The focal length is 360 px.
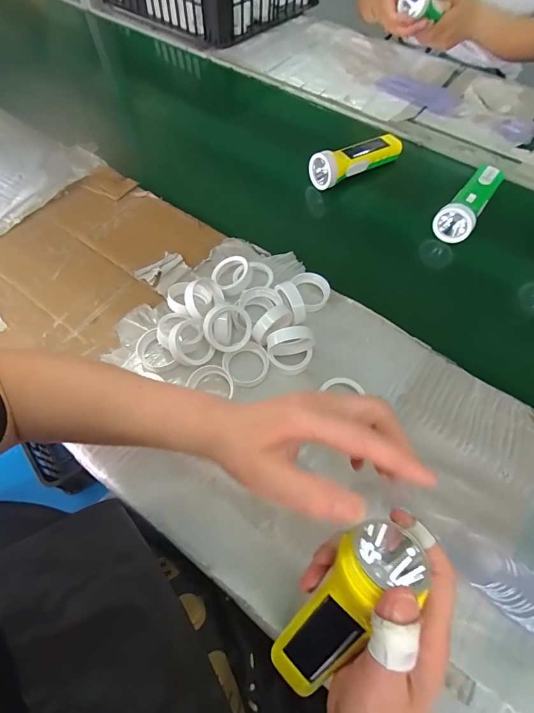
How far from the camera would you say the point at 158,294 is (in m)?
0.479

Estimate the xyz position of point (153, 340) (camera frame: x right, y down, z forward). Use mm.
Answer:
(-137, -20, 440)

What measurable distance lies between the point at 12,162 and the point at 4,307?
0.302 m

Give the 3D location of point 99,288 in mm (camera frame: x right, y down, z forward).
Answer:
(-224, -91, 487)

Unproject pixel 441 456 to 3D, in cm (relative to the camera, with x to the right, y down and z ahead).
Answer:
(18.2, 10.4, 37.9)

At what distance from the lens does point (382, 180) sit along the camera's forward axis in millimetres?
649

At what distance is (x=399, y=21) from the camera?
0.670 metres

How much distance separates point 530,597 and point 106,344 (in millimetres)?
497

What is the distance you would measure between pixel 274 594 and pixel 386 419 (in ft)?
0.674

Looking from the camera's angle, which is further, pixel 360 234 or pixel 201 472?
pixel 360 234

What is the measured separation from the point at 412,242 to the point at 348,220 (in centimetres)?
12.0

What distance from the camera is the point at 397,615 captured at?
0.182m

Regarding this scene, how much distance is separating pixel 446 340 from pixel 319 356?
30.9 centimetres

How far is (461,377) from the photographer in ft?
1.407

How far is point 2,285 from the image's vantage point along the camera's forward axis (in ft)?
1.586

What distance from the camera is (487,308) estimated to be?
581 mm

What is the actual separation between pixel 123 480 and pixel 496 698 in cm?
36.5

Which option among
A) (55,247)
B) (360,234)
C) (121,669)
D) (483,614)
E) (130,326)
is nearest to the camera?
(121,669)

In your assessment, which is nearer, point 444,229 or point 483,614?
point 483,614

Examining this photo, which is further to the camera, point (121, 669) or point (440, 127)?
point (440, 127)

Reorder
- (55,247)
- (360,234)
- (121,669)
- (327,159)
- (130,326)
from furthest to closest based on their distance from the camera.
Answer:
1. (360,234)
2. (327,159)
3. (55,247)
4. (130,326)
5. (121,669)

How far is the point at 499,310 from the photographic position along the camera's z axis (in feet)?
1.879

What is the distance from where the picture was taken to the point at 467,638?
12.11 inches
